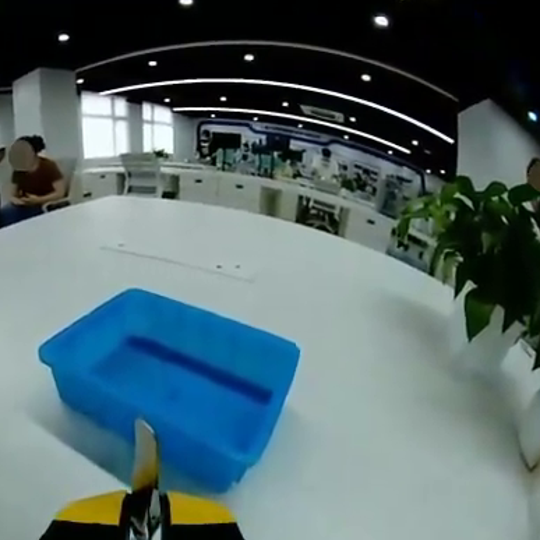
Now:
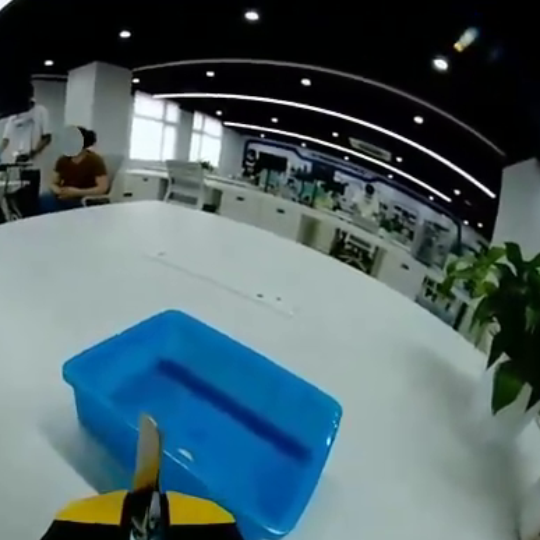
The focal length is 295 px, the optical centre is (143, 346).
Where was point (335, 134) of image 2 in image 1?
[285, 104]
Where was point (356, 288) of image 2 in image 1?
[319, 247]
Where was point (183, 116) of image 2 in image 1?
[131, 109]
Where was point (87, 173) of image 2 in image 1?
[43, 180]
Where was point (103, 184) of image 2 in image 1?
[61, 188]
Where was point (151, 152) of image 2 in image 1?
[104, 149]
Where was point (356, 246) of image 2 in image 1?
[321, 209]
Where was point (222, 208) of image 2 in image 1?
[181, 193]
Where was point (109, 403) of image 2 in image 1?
[81, 373]
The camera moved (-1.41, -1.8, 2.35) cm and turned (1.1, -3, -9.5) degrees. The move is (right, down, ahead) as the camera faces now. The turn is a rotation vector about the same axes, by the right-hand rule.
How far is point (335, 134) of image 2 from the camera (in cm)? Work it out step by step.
Same point in image 1: (285, 104)
Lens distortion: too large to triangulate
Estimated depth ≈ 306.4 cm
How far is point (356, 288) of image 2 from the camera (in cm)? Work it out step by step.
Same point in image 1: (319, 247)
Lens distortion: too large to triangulate
Estimated depth ≈ 56.0 cm
